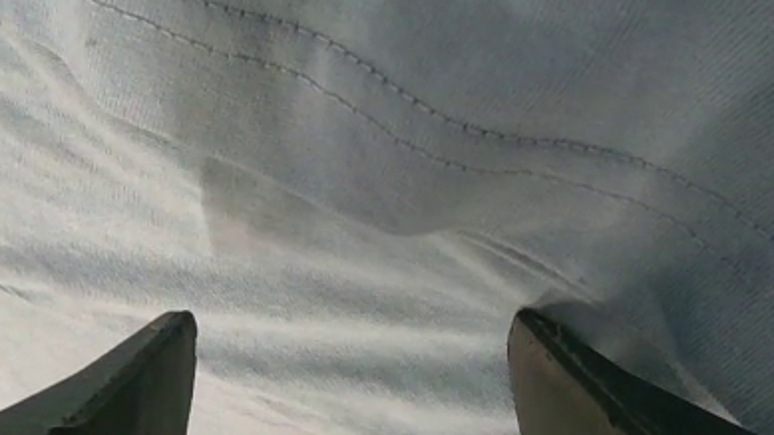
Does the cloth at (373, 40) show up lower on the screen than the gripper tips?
No.

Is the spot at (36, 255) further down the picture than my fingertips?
No.

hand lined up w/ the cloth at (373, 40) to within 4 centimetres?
no

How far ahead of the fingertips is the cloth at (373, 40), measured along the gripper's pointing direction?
Around 0.006 metres forward.

